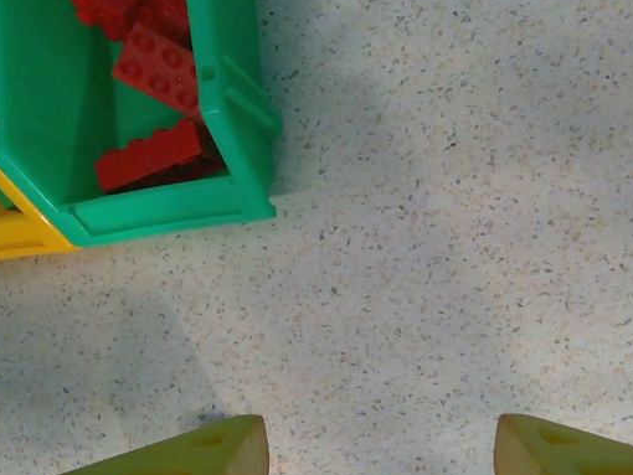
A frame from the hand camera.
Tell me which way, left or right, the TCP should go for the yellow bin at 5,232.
Going by the photo, left.
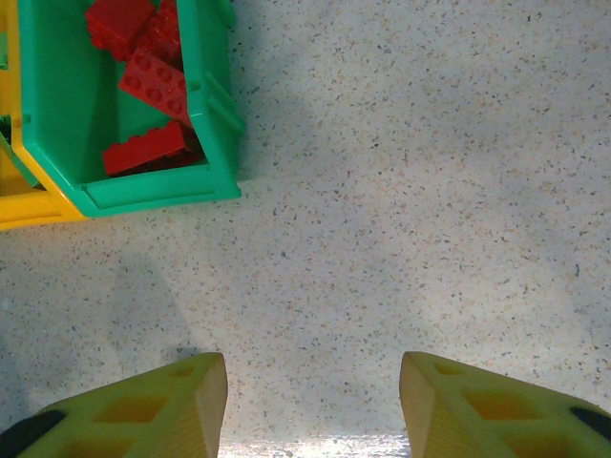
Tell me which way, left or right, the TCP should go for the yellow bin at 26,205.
Going by the photo, left.
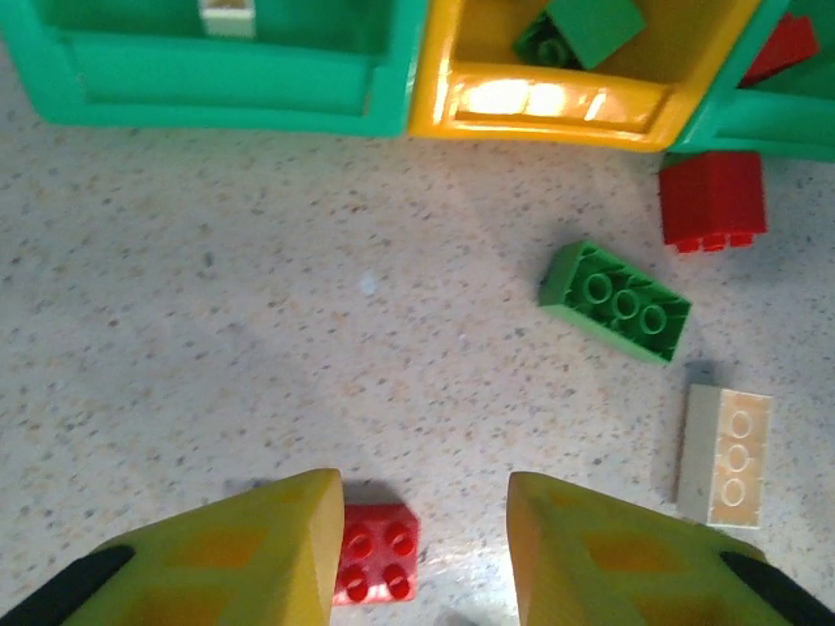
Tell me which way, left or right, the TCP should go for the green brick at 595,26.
Going by the photo, right.
